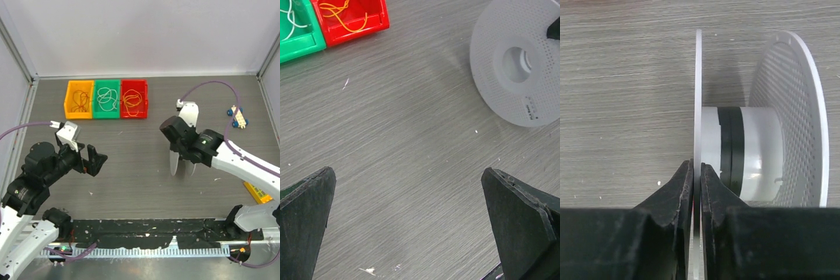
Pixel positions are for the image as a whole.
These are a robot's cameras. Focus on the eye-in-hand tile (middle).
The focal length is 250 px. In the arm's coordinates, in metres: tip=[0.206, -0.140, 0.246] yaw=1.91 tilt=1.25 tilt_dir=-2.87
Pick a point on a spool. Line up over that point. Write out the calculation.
Spool: at (525, 64)
Spot straight below the gripper: (383, 212)
Offset right in the image ≈ 0.205 m
Offset up in the image ≈ 0.216 m
Image right, in the arm's axes = (cos(yaw), sin(yaw)) = (cos(1.91), sin(1.91)) = (-0.333, 0.943)
Image up, in the arm's axes = (-sin(yaw), cos(yaw)) = (-0.943, -0.333)
Move = offset right × image right + offset up × image up = 0.205 × (-0.333, 0.943) + 0.216 × (-0.943, -0.333) = (-0.272, 0.121) m
Goal = tip + move = (0.206, -0.140) + (-0.272, 0.121) = (-0.066, -0.019) m
Distance to move = √((-0.272)² + 0.121²) = 0.298 m
Lined up already (within 0.02 m)? 0.298 ≥ 0.02, so no
